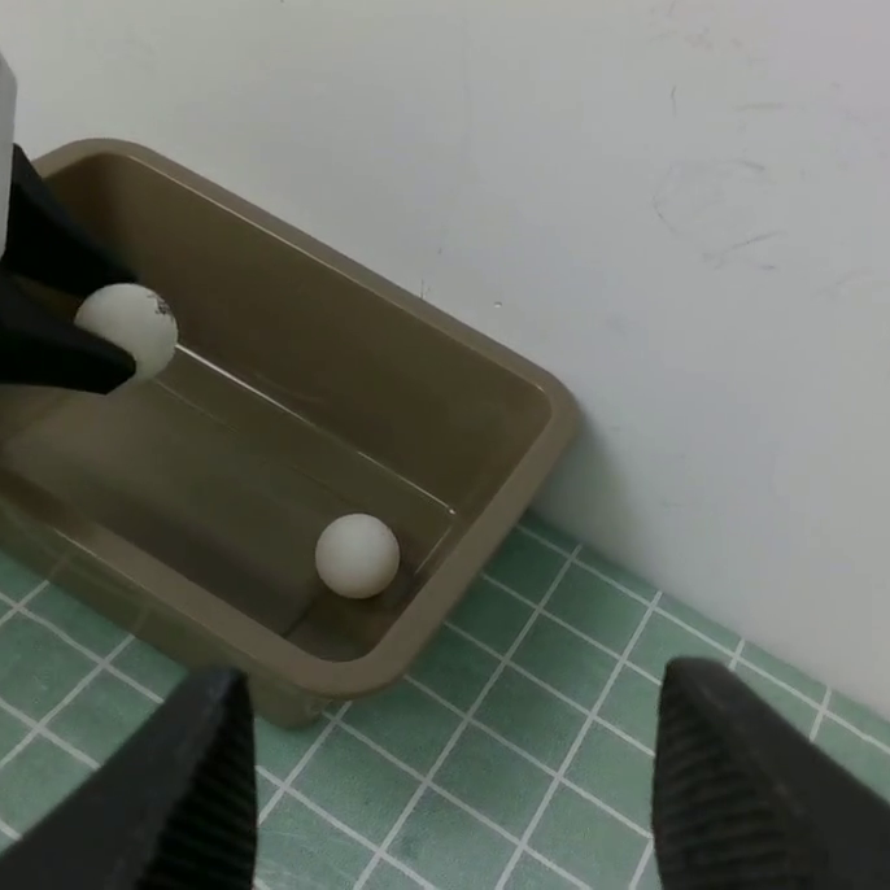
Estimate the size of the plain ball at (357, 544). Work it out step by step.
Actual size ≈ 4.0 cm
Edges: (357, 514), (357, 598)
Apparent size = 598 − 514 = 84 px
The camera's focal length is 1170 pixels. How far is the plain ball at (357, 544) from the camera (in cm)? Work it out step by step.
Distance from the camera = focal length × actual size / apparent size = 1170 × 4.0 / 84 = 55.7 cm
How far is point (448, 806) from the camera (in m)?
0.510
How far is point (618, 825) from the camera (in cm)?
52.5
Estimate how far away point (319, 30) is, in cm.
54.9
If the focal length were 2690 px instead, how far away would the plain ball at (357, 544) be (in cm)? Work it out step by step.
Distance from the camera = focal length × actual size / apparent size = 2690 × 4.0 / 84 = 128.1 cm
